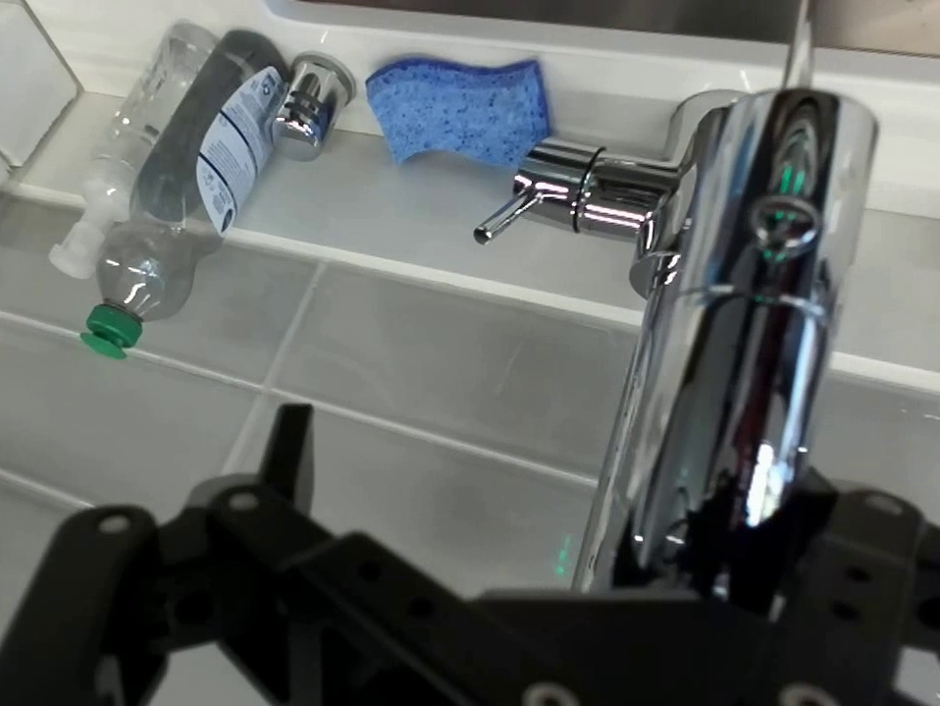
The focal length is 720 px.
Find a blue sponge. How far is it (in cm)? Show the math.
Location: (456, 108)
Opposite edges: (372, 110), (547, 113)
Size in the image = √((547 - 372)² + (113 - 110)²) = 175 px
Actual size ≈ 10.8 cm
Depth = focal length · actual size / size in the image = 720 · 10.8 / 175 = 44.4 cm
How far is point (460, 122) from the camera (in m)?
0.456
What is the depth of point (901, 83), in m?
0.353
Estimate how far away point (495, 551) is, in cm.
38.8
